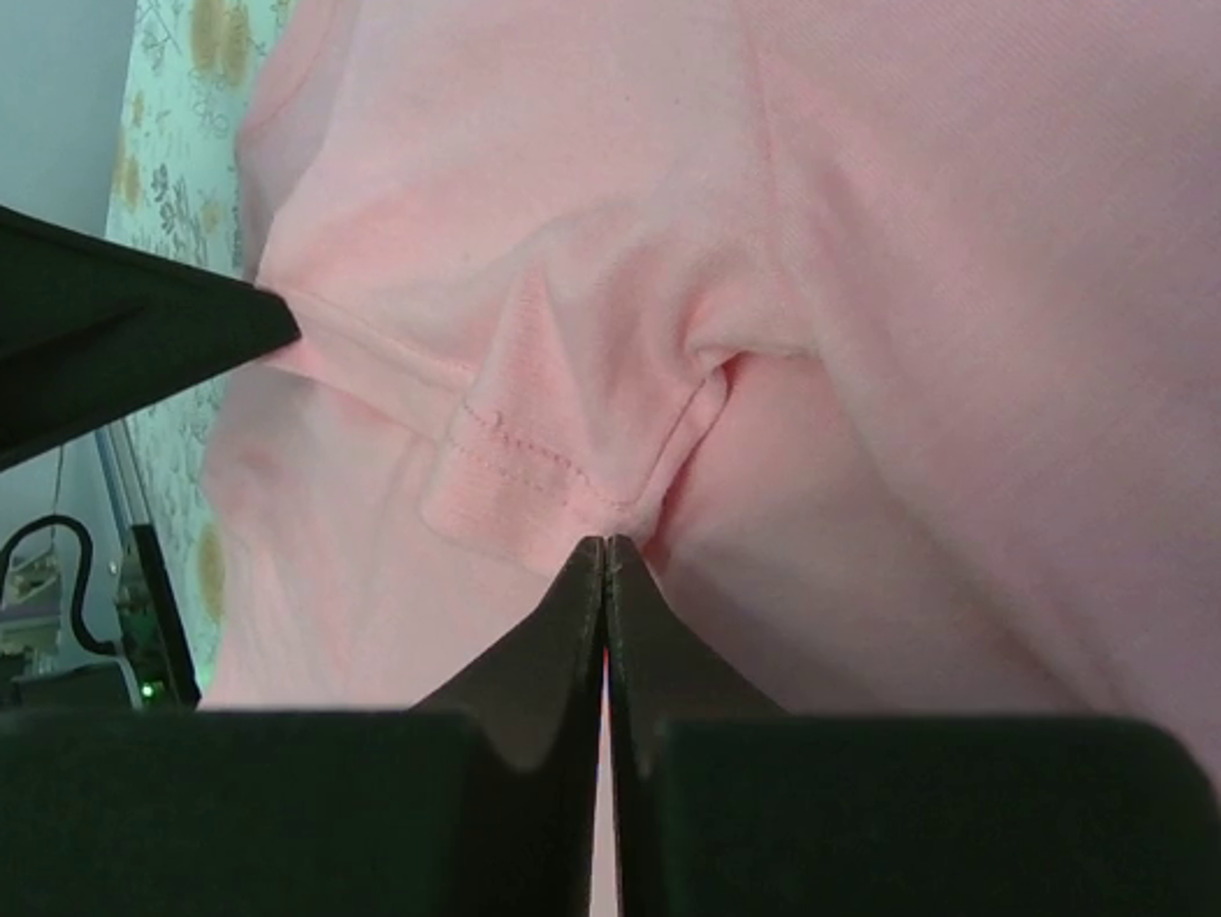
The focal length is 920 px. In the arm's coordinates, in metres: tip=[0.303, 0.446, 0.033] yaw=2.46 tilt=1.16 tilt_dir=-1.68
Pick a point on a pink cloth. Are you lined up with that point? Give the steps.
Pink cloth: pixel (862, 242)
Spot straight below the gripper: (622, 555)
Gap right in the picture ≈ 0.047 m
Gap up in the picture ≈ 0.044 m
Picture right, in the arm's axes = (cos(yaw), sin(yaw)) = (cos(2.46), sin(2.46)) = (-0.777, 0.630)
Picture up, in the arm's axes = (-sin(yaw), cos(yaw)) = (-0.630, -0.777)
Move = gap right × picture right + gap up × picture up = 0.047 × (-0.777, 0.630) + 0.044 × (-0.630, -0.777) = (-0.064, -0.005) m
New position = tip + move = (0.303, 0.446) + (-0.064, -0.005) = (0.239, 0.441) m
Distance to move = √((-0.064)² + (-0.005)²) = 0.064 m
Lined up (within 0.02 m)? 0.064 ≥ 0.02, so no
